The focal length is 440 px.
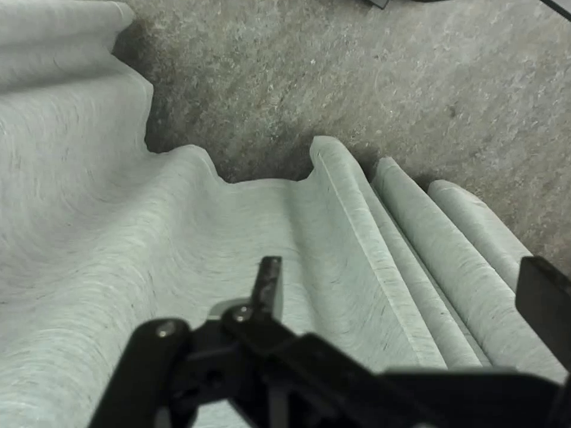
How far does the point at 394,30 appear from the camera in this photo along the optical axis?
132.7 centimetres

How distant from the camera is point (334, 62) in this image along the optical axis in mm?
1361

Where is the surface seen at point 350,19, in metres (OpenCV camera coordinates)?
(0.197, -0.591, 1.315)

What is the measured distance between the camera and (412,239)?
109.4 centimetres

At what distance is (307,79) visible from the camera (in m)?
1.381

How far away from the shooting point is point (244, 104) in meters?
1.409

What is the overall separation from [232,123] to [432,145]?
2.237ft

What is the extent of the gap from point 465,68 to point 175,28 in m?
0.910

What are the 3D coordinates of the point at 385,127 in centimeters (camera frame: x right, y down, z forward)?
(33.5, -29.0, 144.4)

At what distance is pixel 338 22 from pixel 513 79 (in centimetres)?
60.4

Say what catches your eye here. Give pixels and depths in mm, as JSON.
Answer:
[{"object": "mottled grey floor", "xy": [407, 90], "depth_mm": 1398}]

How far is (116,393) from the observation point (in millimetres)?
91

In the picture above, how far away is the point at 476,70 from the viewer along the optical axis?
1.374m

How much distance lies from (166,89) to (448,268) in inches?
39.43

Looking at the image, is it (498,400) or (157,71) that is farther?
(157,71)

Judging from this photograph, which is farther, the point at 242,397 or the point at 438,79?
the point at 438,79

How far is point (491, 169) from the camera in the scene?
150.8 centimetres

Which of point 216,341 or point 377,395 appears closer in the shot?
point 377,395
